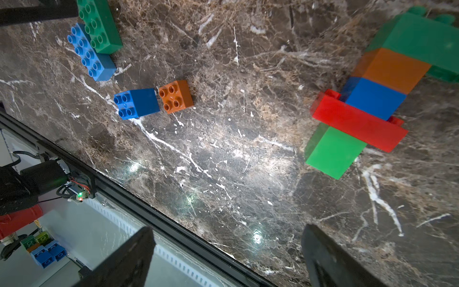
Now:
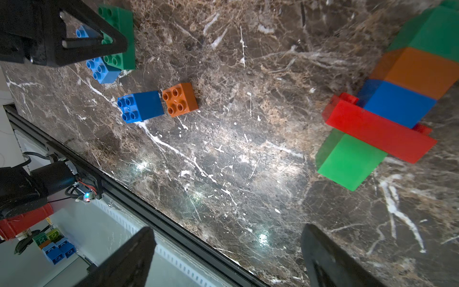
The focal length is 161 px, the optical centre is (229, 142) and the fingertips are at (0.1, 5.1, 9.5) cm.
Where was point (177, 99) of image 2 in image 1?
[173, 96]
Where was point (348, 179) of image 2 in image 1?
[333, 169]
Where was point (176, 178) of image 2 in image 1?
[172, 175]
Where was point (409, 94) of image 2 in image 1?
[383, 89]
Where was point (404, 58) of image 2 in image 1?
[379, 58]
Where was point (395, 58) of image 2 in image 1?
[372, 58]
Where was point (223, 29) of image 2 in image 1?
[217, 29]
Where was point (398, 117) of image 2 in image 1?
[375, 110]
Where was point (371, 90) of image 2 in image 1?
[351, 87]
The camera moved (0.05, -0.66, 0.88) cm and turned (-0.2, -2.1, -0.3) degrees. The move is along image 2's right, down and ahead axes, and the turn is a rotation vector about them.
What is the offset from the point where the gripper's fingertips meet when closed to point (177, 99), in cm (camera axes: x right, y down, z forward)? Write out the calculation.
Match in image 1: (173, 96)
Lens distortion: small
Corrected for the turn = (173, 96) rotated by (0.2, 2.1, 0.3) degrees = (180, 96)
Shift in x = 180 - 177 = 3 px, too small to triangulate
Depth ~ 19.2 cm
Right of the camera ~ -6.2 cm
Down from the camera ~ -4.8 cm
Offset = (right, down, depth) - fingertips = (-6.2, -4.8, 19.2) - (0.1, 5.1, 9.5) = (-6.3, -9.9, 9.7) cm
Is that point where the fingertips would close? no
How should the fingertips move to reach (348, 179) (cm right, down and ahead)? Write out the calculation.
Match in image 1: (333, 169)
Lens distortion: small
Corrected for the turn = (333, 169) rotated by (0.2, 2.1, 0.3) degrees = (341, 170)
Shift in y = 170 - 179 = -9 px, too small to triangulate
Depth ~ 13.6 cm
Right of the camera ~ 10.1 cm
Down from the camera ~ 2.9 cm
Offset = (right, down, depth) - fingertips = (10.1, 2.9, 13.6) - (0.1, 5.1, 9.5) = (10.0, -2.2, 4.1) cm
Is that point where the fingertips would close? no
